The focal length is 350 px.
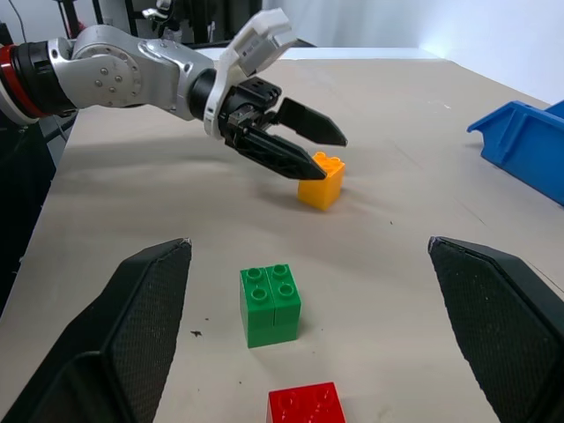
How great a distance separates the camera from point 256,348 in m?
0.21

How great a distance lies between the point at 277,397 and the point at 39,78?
0.960 feet

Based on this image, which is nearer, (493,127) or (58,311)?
(58,311)

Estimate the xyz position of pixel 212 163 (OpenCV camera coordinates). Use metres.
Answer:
(-0.069, -0.049, 0.365)

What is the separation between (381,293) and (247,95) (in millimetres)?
190

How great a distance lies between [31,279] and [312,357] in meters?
0.20

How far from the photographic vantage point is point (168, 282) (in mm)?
83

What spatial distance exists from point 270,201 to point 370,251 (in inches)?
3.92

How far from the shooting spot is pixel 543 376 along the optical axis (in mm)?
61

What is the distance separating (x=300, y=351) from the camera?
20.6 cm

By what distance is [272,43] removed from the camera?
0.26 meters

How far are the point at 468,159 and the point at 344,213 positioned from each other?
212 mm

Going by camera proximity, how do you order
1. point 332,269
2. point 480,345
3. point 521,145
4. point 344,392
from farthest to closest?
point 521,145 → point 332,269 → point 344,392 → point 480,345

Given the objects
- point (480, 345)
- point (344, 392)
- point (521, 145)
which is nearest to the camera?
point (480, 345)

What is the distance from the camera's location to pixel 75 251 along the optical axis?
0.850ft

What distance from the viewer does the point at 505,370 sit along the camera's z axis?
70 millimetres

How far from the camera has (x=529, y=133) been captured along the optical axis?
0.38 m

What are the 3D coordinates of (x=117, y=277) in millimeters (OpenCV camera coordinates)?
(-34, 14, 73)

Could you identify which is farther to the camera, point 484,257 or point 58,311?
point 58,311

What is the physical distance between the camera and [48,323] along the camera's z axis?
21.1cm

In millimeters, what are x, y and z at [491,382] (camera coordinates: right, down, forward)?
(46, 37, 74)

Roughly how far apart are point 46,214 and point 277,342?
22.2 centimetres

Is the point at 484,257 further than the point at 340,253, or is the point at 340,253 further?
the point at 340,253
